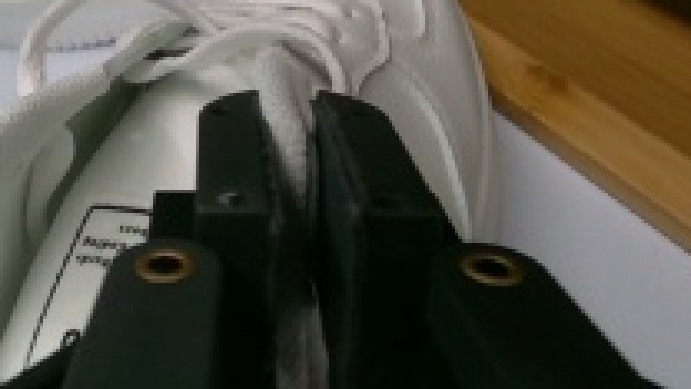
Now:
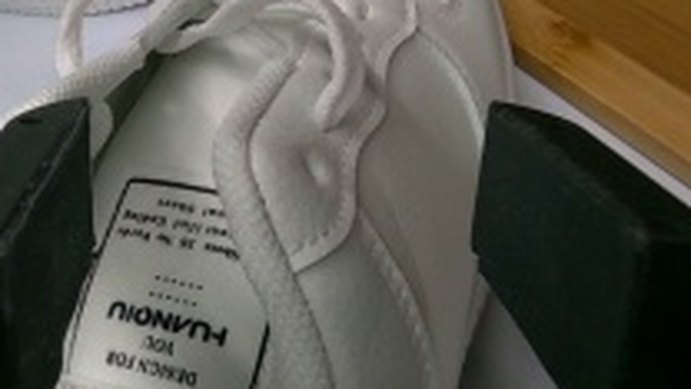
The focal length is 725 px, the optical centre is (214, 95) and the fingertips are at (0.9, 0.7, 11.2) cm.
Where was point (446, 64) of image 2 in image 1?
[418, 96]
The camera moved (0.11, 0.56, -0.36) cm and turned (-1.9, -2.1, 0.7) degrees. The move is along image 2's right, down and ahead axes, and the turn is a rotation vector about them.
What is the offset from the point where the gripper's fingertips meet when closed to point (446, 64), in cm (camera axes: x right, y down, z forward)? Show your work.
In image 1: (418, 96)
Lens distortion: small
Without the rotation = (418, 96) rotated by (1.9, 2.1, -0.7) degrees = (447, 69)
Disparity in y = 69 - 64 = 5 px, too small to triangulate
Depth ≈ 17.0 cm
Right of the camera = (x - centre x) × depth / focal length = (446 - 214) × 17.0 / 725 = 5.4 cm
Down from the camera = (y - centre y) × depth / focal length = (64 - 95) × 17.0 / 725 = -0.7 cm
Offset = (right, down, depth) - fingertips = (5.4, -0.7, 17.0) - (0.9, 0.7, 11.2) = (4.5, -1.4, 5.8) cm
Would the fingertips close on that exact spot? no
